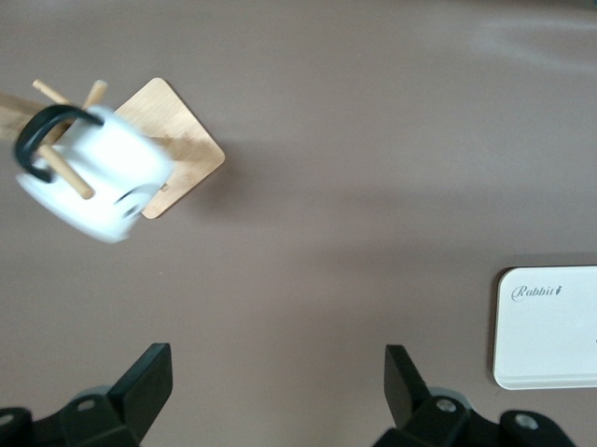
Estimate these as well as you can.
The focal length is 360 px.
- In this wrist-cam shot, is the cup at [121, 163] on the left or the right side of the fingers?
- Left, I think.
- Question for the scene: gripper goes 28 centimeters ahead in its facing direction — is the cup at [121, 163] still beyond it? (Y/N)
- N
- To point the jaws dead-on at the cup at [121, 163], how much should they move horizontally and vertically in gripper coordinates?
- Move the gripper 13.5 centimeters left and 10.3 centimeters up.
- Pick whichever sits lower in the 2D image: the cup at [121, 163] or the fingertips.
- In the 2D image, the fingertips appear lower than the cup at [121, 163].
